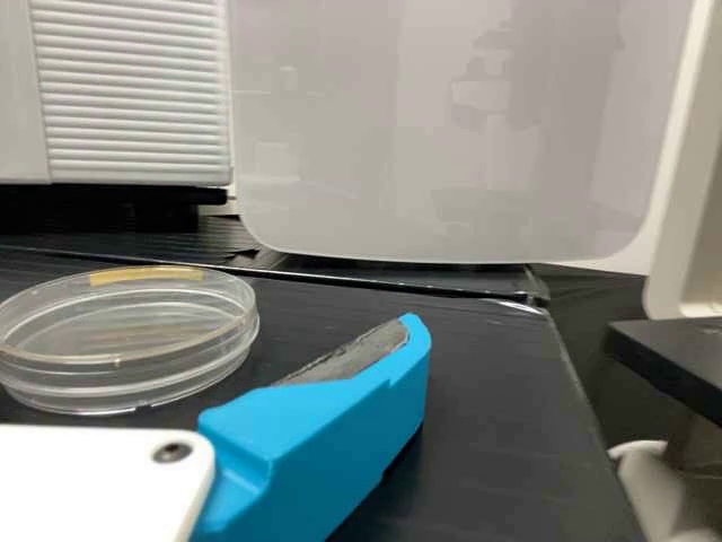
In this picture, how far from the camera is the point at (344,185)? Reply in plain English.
The range from the camera to the point at (344,185) is 9 in.
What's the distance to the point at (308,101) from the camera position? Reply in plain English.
Along the camera's viewing axis, the point at (308,101) is 8 in out.
